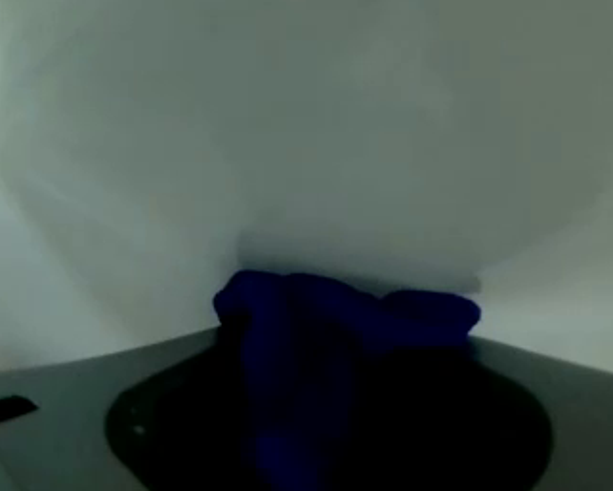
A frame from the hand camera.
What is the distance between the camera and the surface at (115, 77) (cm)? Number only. 7.6
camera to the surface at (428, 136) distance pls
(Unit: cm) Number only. 7.3
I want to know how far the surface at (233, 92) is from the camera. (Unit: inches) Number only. 2.9
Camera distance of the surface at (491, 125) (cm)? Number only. 6.8
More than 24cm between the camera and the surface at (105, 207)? nope
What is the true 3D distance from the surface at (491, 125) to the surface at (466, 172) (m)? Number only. 0.016
